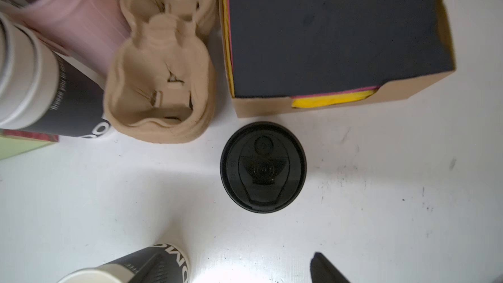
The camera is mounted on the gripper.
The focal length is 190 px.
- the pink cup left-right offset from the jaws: 147 millimetres to the left
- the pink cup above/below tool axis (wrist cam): 117 millimetres up
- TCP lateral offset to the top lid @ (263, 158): 28 millimetres to the right
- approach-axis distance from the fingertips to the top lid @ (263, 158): 108 millimetres
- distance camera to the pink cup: 176 millimetres
